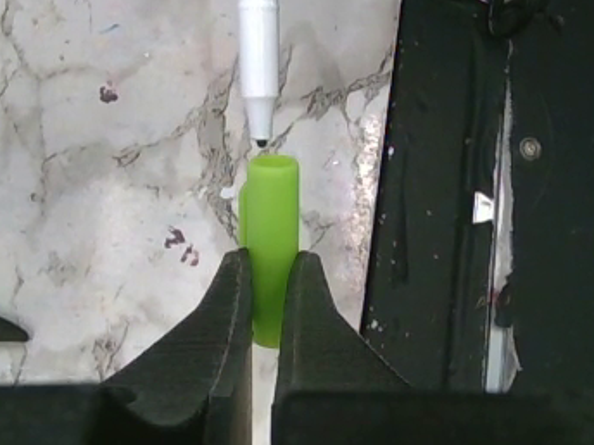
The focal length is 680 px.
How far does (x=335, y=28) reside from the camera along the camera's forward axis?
13.96 inches

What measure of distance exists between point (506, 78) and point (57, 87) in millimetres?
232

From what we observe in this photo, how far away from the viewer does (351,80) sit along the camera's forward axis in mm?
349

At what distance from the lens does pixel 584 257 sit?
0.342 metres

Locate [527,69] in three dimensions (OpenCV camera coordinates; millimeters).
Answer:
(125, -83, 360)

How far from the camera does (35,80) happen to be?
12.86 inches

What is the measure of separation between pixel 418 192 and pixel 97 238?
0.517ft

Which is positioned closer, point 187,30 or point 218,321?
point 218,321

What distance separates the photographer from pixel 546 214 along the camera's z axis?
0.344 metres

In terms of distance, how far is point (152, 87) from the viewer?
13.15 inches

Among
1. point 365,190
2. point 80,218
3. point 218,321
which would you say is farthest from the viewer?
point 365,190

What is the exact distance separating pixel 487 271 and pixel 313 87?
5.04 inches

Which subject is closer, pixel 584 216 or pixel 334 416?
pixel 334 416

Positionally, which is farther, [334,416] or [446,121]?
[446,121]

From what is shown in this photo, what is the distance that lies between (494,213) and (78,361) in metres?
0.211

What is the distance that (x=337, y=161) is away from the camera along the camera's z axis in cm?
33.9

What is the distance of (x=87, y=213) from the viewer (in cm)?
31.6

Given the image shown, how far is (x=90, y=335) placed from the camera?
1.001 ft

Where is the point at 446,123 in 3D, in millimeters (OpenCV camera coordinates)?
(78, -52, 352)

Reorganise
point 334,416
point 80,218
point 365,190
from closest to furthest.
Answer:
point 334,416 → point 80,218 → point 365,190

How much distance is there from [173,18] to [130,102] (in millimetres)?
51

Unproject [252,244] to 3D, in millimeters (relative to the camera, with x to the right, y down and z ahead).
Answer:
(-9, 4, 143)

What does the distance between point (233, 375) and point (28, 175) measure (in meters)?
0.264
